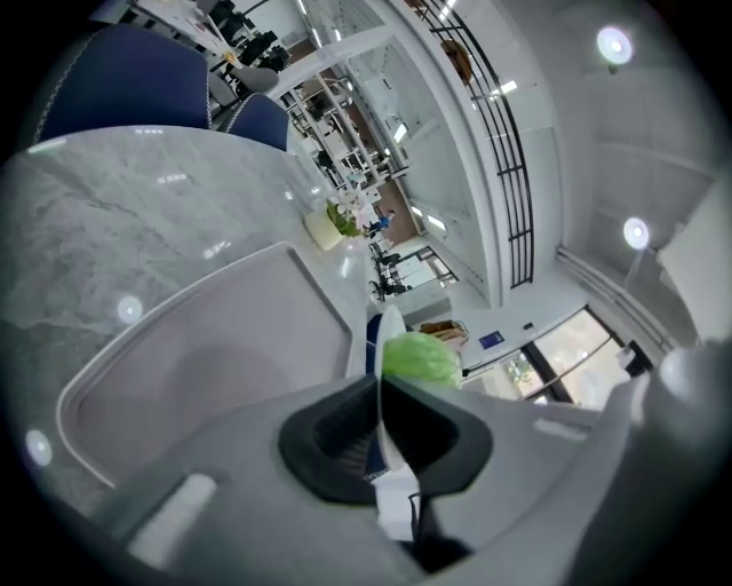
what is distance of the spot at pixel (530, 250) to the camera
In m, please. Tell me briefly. Roughly 2.98 m.
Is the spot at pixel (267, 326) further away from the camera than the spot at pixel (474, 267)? no
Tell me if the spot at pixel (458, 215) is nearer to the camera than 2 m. no
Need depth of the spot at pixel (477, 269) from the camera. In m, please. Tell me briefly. About 3.74 m.
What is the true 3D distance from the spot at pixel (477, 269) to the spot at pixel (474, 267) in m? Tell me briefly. 0.18 m
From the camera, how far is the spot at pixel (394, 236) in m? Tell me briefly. Approximately 5.78 m.
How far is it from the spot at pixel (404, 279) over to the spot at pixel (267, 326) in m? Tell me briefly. 5.55 m or so.
